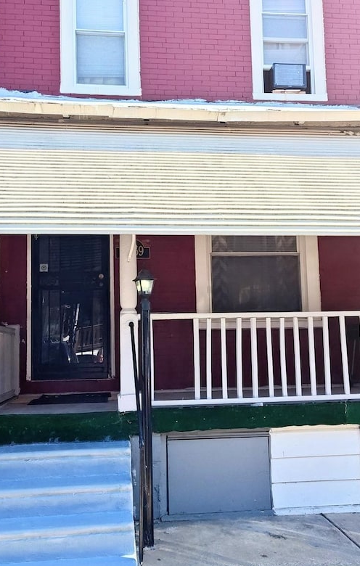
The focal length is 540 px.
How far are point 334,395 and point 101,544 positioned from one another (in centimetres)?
282

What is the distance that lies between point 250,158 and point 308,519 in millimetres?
3773

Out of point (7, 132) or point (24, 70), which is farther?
point (24, 70)

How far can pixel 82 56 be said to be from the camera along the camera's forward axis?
7.30 m

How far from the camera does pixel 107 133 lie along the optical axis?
6.02 m

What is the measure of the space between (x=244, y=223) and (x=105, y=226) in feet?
3.90

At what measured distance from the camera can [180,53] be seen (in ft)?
24.1

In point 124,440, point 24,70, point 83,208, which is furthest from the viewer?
point 24,70

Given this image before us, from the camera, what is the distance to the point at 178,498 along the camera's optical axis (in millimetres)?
5536

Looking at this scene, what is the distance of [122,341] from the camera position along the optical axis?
5511 millimetres

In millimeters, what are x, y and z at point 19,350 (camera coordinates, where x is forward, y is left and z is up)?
(7138, 2125, -889)

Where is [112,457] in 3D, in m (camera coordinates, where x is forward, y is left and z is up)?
(5.14, 0.64, -1.67)

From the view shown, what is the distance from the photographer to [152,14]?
24.2 feet

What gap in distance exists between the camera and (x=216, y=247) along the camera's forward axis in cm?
737

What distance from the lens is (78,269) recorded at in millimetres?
7535

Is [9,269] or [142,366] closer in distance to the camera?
[142,366]

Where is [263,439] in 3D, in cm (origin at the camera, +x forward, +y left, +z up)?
(574, -89, -168)

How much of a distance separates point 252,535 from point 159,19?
6.48 m

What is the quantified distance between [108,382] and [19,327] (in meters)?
1.40

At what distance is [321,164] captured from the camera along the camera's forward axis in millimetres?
5738

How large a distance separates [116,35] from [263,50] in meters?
2.04

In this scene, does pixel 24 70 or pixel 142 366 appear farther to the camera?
pixel 24 70

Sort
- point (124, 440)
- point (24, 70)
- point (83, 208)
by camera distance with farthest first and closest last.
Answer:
point (24, 70), point (124, 440), point (83, 208)
